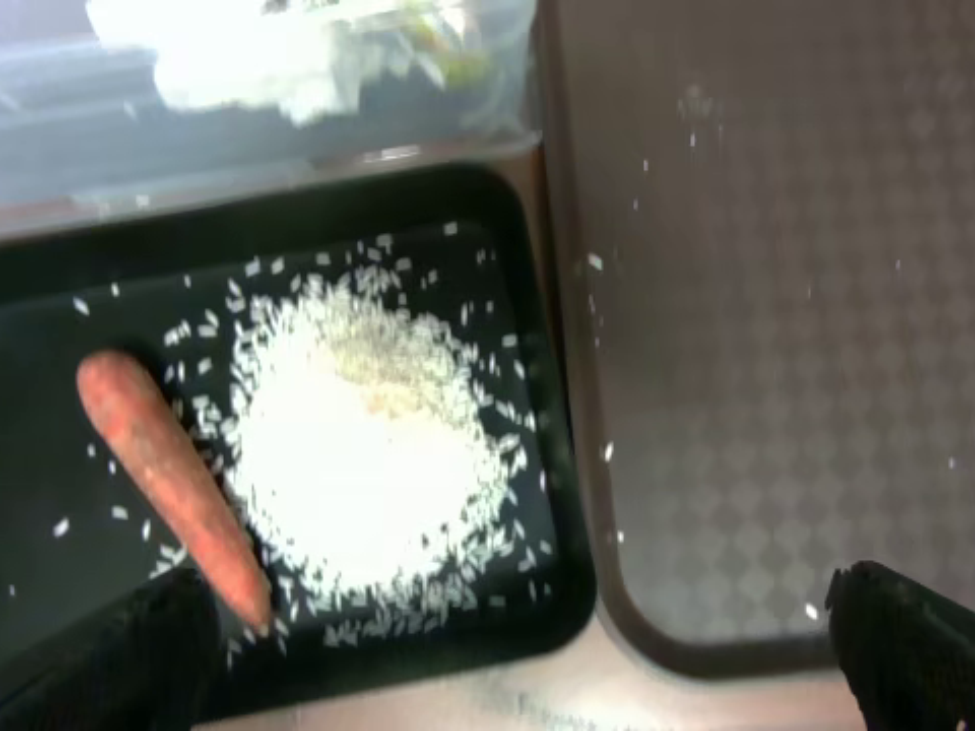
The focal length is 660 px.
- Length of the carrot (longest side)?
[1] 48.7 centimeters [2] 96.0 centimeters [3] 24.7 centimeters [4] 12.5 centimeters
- 4
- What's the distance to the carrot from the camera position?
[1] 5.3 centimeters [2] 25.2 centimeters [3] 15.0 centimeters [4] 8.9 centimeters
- 2
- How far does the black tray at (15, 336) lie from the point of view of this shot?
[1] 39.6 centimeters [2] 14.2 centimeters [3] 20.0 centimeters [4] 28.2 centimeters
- 4
